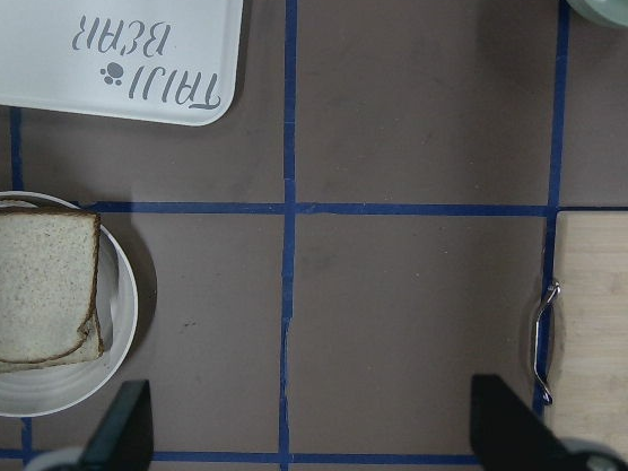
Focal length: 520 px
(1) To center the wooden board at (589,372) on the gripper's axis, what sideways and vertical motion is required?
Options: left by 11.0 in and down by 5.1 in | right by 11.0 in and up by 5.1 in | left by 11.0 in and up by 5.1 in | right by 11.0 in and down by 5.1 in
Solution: right by 11.0 in and down by 5.1 in
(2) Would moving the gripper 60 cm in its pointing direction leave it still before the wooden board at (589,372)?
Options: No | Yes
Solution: No
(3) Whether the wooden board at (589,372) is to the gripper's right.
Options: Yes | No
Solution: Yes
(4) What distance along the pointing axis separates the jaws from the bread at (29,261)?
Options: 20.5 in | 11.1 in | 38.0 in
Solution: 11.1 in
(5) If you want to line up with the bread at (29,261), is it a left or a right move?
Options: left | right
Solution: left
